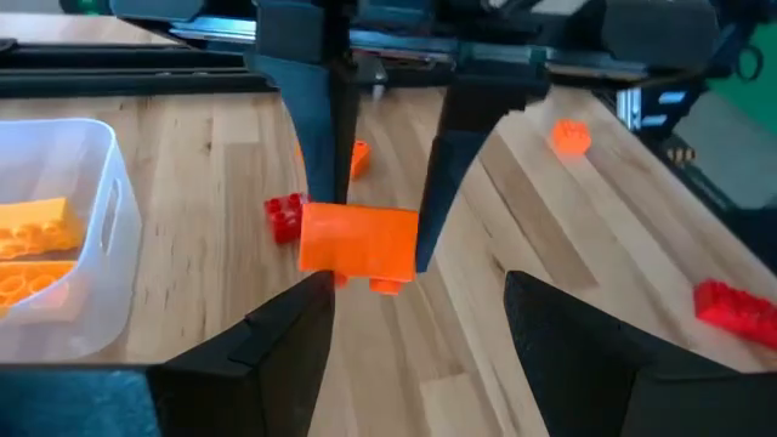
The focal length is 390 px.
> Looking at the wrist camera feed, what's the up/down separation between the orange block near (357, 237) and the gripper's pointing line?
up 0.6 cm
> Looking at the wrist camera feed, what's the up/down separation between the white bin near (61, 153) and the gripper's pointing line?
up 0.7 cm
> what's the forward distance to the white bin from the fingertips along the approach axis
roughly 18.1 cm
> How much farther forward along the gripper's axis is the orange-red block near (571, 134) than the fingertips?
roughly 34.5 cm
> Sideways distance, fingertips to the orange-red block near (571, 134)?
right 18.8 cm
